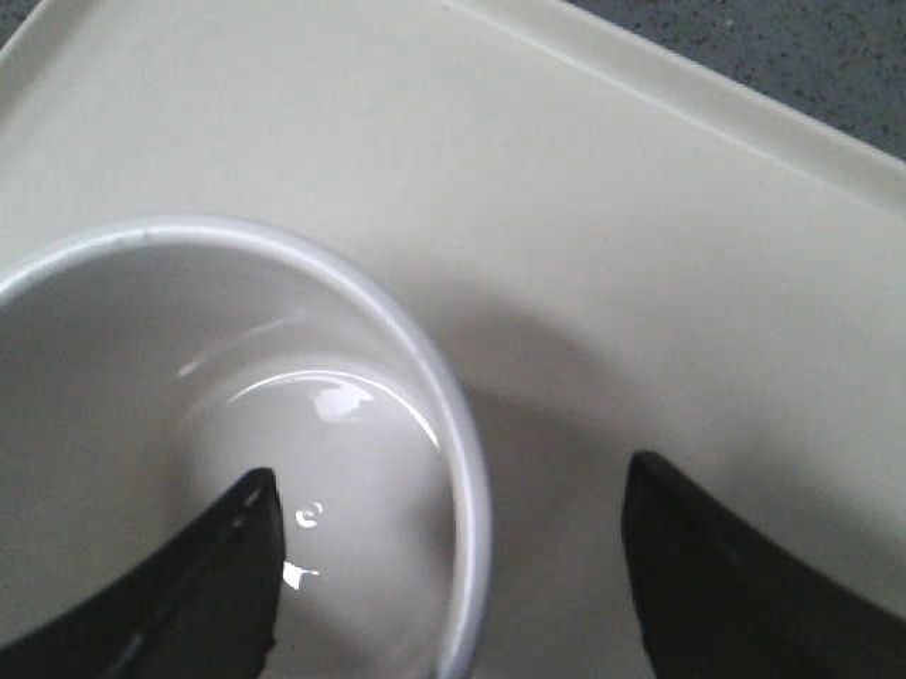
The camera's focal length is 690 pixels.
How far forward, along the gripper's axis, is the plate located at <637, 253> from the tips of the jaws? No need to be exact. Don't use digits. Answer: Eight centimetres.
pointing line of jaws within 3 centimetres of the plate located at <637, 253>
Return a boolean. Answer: False
